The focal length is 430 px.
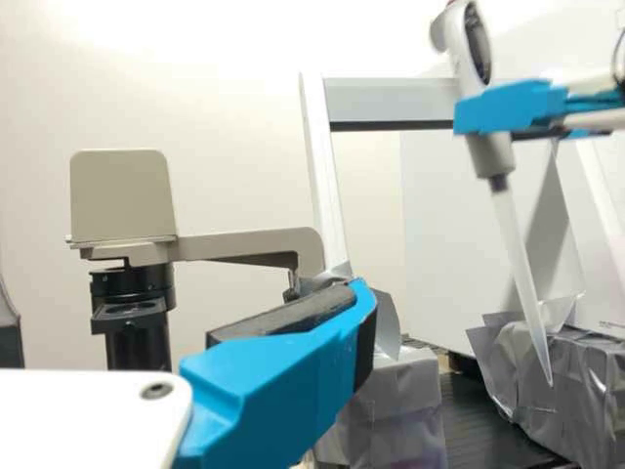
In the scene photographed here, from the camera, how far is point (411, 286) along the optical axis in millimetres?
749

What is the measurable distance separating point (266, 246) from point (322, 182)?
77mm

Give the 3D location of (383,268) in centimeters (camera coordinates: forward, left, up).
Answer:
(121.7, -20.2, -9.6)

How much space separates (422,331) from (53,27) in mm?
1037

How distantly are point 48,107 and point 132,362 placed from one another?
2.950ft

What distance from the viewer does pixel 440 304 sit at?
685mm

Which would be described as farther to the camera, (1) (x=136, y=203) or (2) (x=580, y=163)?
(2) (x=580, y=163)

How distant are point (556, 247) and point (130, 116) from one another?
92.0 cm

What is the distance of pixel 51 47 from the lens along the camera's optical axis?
978mm

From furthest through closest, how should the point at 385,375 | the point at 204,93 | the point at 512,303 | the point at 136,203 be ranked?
the point at 204,93 > the point at 512,303 > the point at 385,375 > the point at 136,203

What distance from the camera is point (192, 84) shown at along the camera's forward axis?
1.04 m

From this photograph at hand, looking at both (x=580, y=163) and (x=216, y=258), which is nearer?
(x=216, y=258)

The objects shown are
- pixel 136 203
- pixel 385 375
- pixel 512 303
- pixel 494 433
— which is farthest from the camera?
pixel 512 303

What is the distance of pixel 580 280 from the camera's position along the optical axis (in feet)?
1.57

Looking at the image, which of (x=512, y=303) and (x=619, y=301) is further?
(x=512, y=303)

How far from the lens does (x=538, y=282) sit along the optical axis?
52.9 centimetres

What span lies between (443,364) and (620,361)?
0.38 meters

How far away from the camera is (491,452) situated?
0.44 metres

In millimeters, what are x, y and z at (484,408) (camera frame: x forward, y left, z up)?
(554, -222, -225)

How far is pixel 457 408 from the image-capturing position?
1.833 ft

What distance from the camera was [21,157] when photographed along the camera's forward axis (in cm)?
95.2

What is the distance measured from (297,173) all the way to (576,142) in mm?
727

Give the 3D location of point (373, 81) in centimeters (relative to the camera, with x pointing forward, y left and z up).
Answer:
(42.0, -6.0, 15.1)
